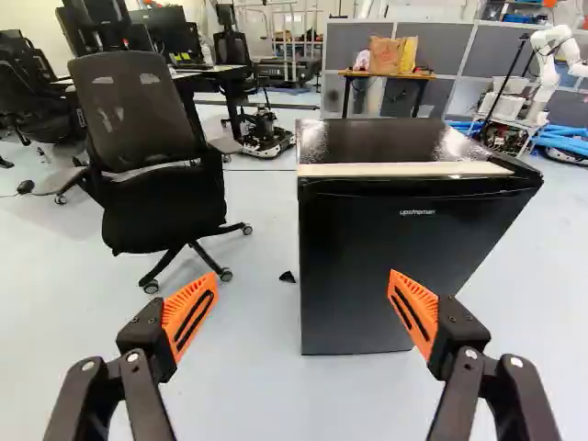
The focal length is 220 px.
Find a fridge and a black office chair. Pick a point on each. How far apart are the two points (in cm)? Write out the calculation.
Fridge: pixel (395, 249), depth ~ 49.1 cm
Black office chair: pixel (165, 204), depth ~ 88.6 cm
Gap in the image plane ~ 77.7 cm
Depth gap = 88.6 - 49.1 = 39.5 cm
Distance = sqrt(gap in the image plane**2 + depth gap**2) = sqrt(77.7**2 + 39.5**2) = 87.2 cm
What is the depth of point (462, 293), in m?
1.12
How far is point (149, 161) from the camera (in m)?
0.95
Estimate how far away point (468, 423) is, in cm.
7.8
